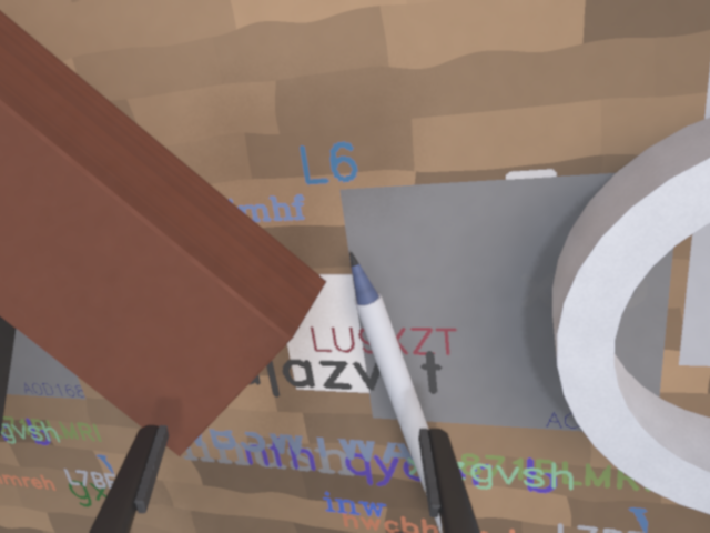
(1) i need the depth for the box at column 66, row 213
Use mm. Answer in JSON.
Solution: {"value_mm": 153}
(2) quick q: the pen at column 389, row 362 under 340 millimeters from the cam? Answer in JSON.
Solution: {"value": true}
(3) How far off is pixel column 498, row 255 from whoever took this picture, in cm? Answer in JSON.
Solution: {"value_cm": 16.7}
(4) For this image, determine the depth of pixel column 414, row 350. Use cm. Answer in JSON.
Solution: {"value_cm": 18.7}
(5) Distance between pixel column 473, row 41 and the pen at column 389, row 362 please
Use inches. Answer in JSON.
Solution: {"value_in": 3.6}
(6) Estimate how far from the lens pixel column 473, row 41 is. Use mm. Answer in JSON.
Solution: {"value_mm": 145}
